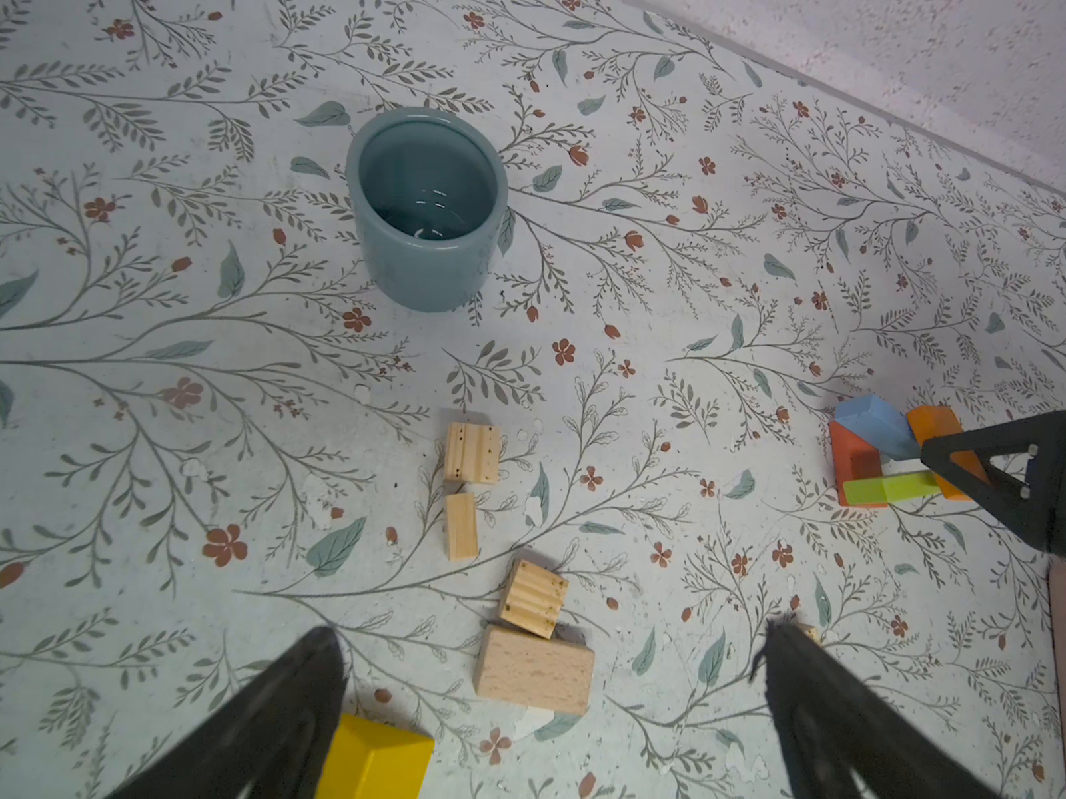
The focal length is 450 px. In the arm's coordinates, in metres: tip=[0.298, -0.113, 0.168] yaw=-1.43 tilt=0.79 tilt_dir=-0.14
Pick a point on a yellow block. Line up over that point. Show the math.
Yellow block: pixel (371, 757)
Spot straight below the gripper: (470, 582)
Gap right in the image ≈ -0.041 m
Gap up in the image ≈ -0.062 m
Image right, in the arm's axes = (cos(yaw), sin(yaw)) = (cos(-1.43), sin(-1.43)) = (0.140, -0.990)
Image up, in the arm's axes = (-sin(yaw), cos(yaw)) = (0.990, 0.140)
Move = gap right * image right + gap up * image up = -0.041 * (0.140, -0.990) + (-0.062) * (0.990, 0.140) = (-0.067, 0.032) m
Target = tip + move = (0.298, -0.113) + (-0.067, 0.032) = (0.231, -0.081) m
Length of the move = sqrt((-0.067)^2 + 0.032^2) = 0.074 m
Lined up to begin with (within 0.02 m)? 0.074 >= 0.02, so no
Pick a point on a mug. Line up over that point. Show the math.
Mug: pixel (428, 208)
Spot straight below the gripper: (470, 582)
Gap right in the image ≈ -0.038 m
Gap up in the image ≈ 0.207 m
Image right, in the arm's axes = (cos(yaw), sin(yaw)) = (cos(-1.43), sin(-1.43)) = (0.140, -0.990)
Image up, in the arm's axes = (-sin(yaw), cos(yaw)) = (0.990, 0.140)
Move = gap right * image right + gap up * image up = -0.038 * (0.140, -0.990) + 0.207 * (0.990, 0.140) = (0.200, 0.067) m
Target = tip + move = (0.298, -0.113) + (0.200, 0.067) = (0.498, -0.046) m
Length of the move = sqrt(0.200^2 + 0.067^2) = 0.211 m
Lined up to begin with (within 0.02 m)? 0.211 >= 0.02, so no
